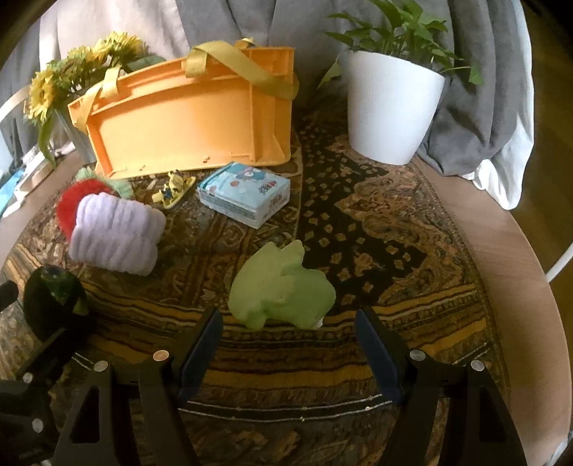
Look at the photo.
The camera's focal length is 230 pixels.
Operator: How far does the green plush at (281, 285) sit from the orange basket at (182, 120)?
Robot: 21.6 centimetres.
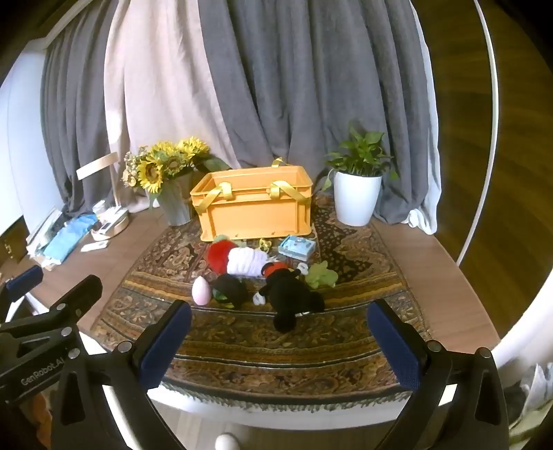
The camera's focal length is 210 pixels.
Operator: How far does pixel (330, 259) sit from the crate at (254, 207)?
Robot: 21.8 centimetres.
